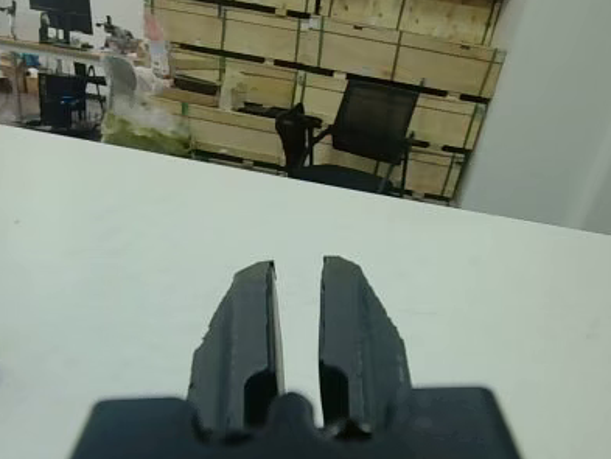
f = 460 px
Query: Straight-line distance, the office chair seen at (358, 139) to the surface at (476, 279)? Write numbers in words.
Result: seven feet
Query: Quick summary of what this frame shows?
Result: A two-fingered gripper is over an empty-looking white surface, with a chair, stacked wooden crates and some workshop clutter in the background.
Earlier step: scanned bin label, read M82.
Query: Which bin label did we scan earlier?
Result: The bin label scanned earlier was M82.
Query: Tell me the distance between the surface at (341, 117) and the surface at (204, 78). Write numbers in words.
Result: three feet
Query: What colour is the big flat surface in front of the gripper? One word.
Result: White
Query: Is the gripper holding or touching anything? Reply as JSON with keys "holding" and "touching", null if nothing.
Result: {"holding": null, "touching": null}
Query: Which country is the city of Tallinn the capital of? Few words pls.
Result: Estonia
